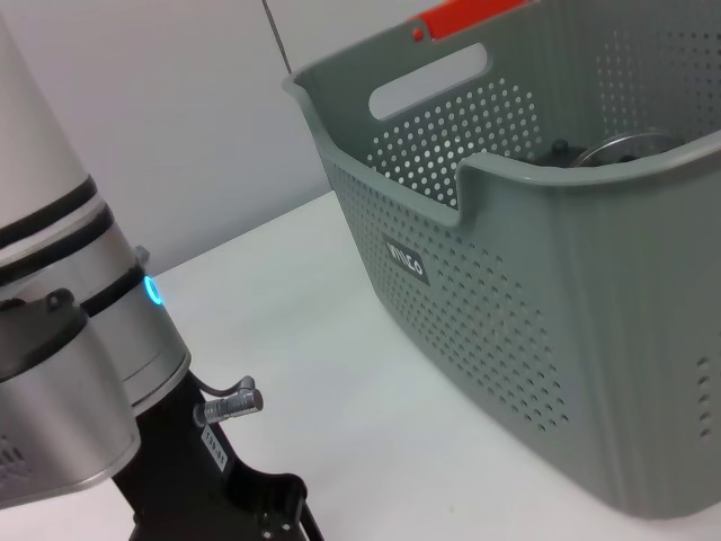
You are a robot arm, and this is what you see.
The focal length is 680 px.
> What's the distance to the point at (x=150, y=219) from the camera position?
The point at (x=150, y=219) sits about 75.8 centimeters away.
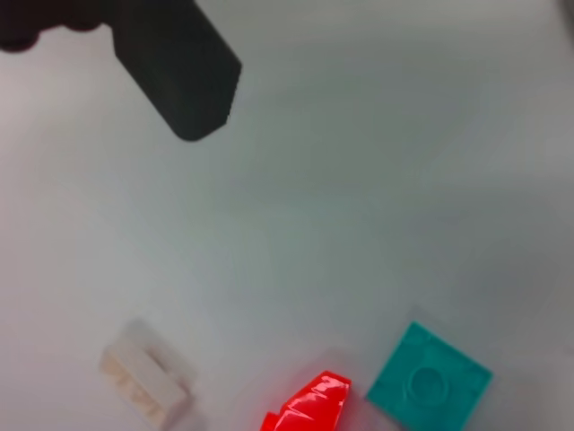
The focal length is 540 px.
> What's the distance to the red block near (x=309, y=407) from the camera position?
The red block near (x=309, y=407) sits about 17.6 centimeters away.
